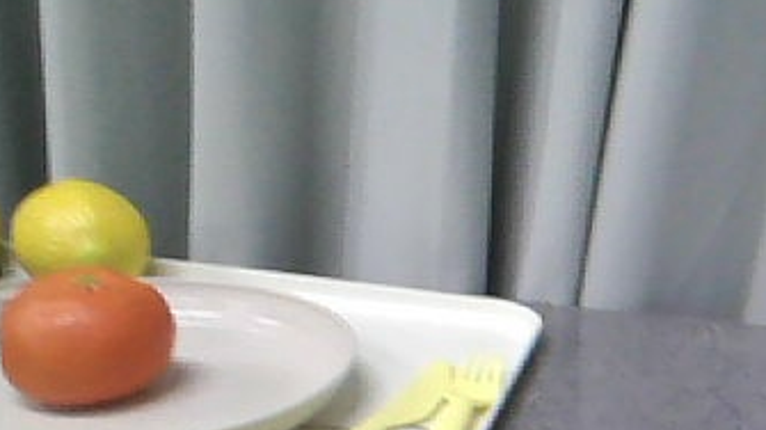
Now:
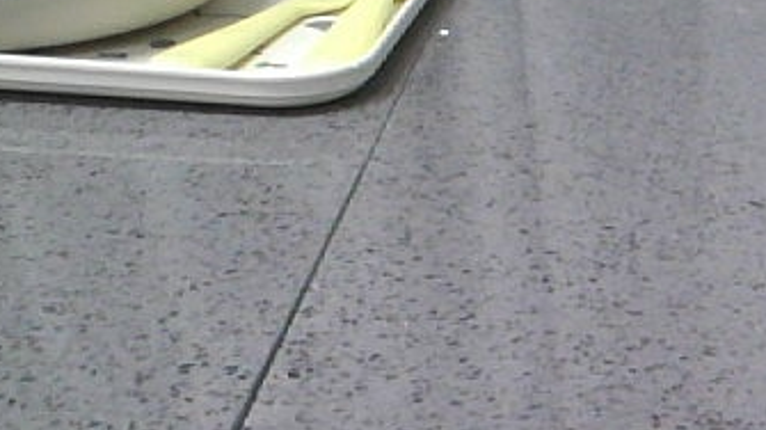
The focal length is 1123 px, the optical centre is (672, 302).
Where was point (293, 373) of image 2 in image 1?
out of view
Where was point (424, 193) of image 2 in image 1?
out of view
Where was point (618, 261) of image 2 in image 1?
out of view
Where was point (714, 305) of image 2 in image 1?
out of view
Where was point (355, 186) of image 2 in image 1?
out of view
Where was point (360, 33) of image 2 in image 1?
out of view
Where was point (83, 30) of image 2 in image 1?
out of view
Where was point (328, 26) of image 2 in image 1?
out of view
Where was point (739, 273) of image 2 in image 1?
out of view
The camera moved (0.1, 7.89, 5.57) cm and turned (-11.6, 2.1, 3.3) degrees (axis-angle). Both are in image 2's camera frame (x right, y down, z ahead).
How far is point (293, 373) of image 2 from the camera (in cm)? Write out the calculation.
Same point in image 1: out of view, so can't triangulate
Estimated depth ≈ 25.5 cm
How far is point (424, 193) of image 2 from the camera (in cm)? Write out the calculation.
Same point in image 1: out of view, so can't triangulate
Estimated depth ≈ 34.1 cm
